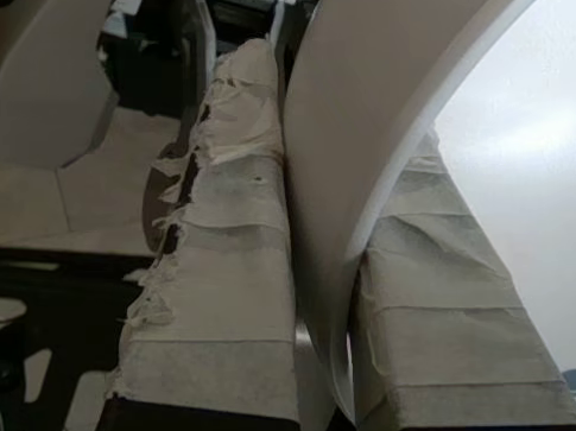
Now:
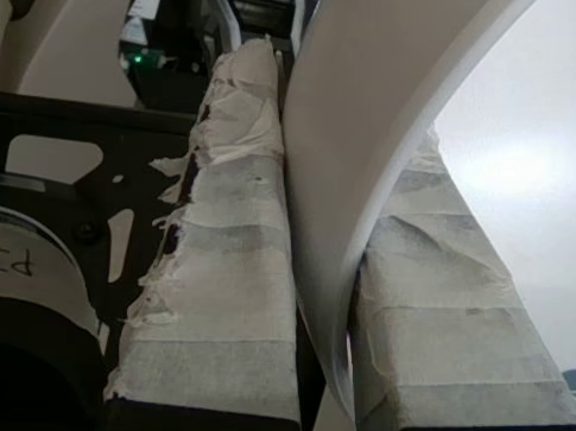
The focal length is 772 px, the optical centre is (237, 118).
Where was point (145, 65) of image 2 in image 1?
[126, 47]
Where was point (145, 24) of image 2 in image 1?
[126, 18]
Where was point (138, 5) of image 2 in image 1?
[121, 1]
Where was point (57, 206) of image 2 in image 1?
out of view
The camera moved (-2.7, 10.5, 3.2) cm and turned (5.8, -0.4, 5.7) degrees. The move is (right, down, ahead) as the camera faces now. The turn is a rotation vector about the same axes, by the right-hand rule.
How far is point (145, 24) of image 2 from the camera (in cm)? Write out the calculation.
Same point in image 1: (126, 18)
Lens distortion: small
Corrected for the turn = (126, 18) rotated by (-5.8, 0.4, -5.7) degrees = (127, 108)
Shift in y = 108 - 24 = 84 px
Pixels from centre = 108 - 118 = -10 px
Depth = (focal length * move down - pixels from centre * move ahead) / shift = (772 * 10.5 - (-10) * 3.2) / 84 = (8106 - (-32)) / 84 = 8138 / 84 = 96.9 cm
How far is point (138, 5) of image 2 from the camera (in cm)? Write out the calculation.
Same point in image 1: (121, 1)
Lens distortion: small
Corrected for the turn = (121, 1) rotated by (-5.8, 0.4, -5.7) degrees = (120, 92)
Shift in y = 92 - 5 = 87 px
Pixels from centre = 92 - 118 = -26 px
Depth = (focal length * move down - pixels from centre * move ahead) / shift = (772 * 10.5 - (-26) * 3.2) / 87 = (8106 - (-83.2)) / 87 = 8189.2 / 87 = 94.1 cm
